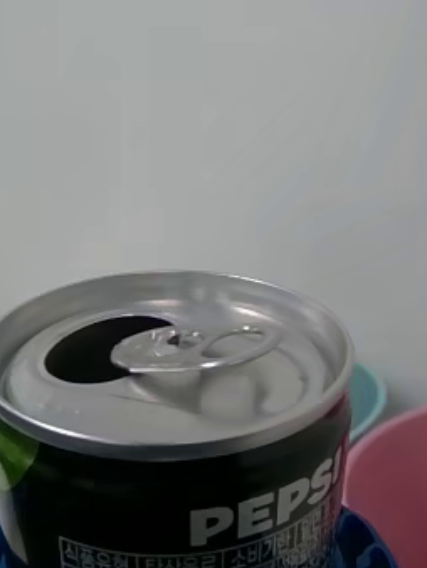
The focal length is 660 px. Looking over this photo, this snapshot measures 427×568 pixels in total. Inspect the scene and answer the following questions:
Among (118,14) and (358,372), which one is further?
(118,14)

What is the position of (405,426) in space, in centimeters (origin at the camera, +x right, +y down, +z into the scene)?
(9.6, 7.1, 33.5)

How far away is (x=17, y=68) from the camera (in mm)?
654

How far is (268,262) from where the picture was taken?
0.47 meters

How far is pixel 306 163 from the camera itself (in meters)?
0.42

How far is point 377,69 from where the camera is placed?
1.204 feet

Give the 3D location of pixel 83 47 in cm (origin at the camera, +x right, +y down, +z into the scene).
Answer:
(-11.2, -20.3, 56.4)

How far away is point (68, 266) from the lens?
2.271 feet

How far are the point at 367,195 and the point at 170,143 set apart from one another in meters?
0.18

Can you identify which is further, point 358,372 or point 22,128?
point 22,128

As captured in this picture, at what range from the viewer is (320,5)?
1.255 feet

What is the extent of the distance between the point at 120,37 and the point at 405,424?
1.206 feet

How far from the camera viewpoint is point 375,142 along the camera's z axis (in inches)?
15.00

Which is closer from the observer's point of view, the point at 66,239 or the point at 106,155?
the point at 106,155

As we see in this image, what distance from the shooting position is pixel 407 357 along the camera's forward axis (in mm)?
405

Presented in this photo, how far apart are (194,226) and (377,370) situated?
0.594ft

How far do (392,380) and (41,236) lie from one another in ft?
1.45

